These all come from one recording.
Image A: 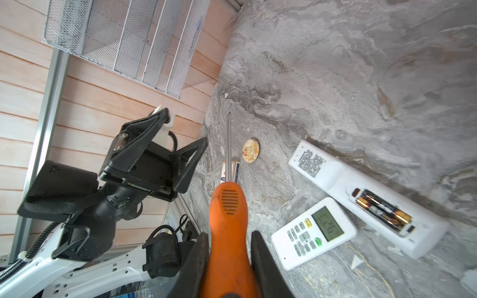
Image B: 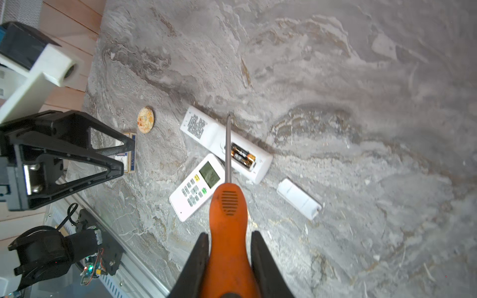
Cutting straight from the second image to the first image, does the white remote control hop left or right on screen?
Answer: right
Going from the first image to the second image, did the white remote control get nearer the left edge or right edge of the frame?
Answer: left edge
